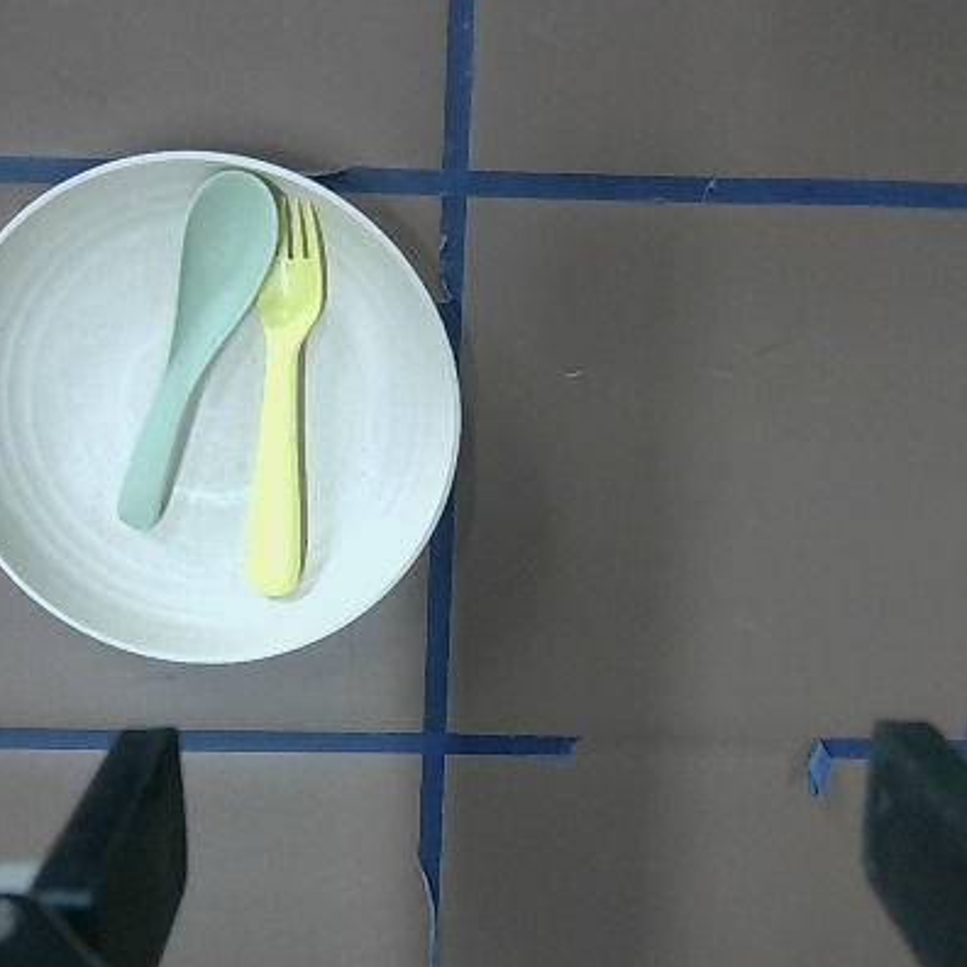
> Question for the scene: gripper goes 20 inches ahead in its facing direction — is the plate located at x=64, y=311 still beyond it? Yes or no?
No
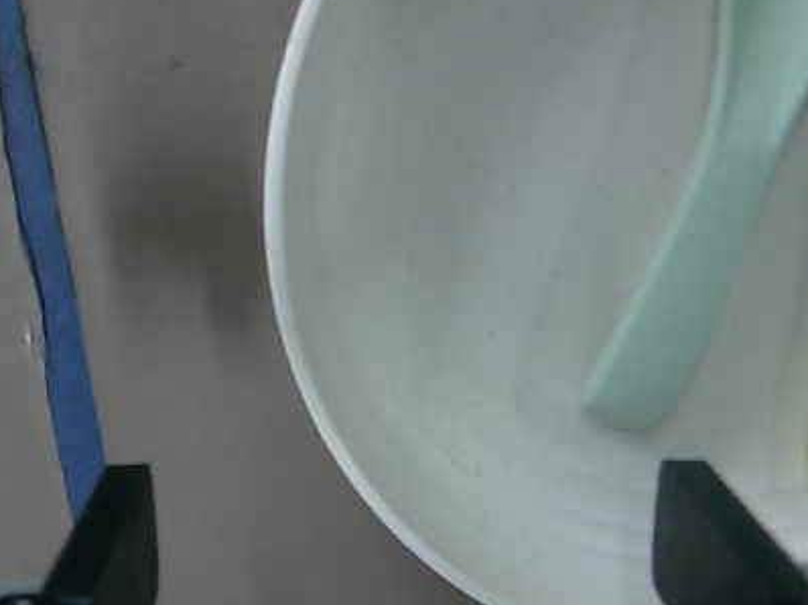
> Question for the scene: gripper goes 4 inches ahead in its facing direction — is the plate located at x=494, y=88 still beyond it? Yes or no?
No
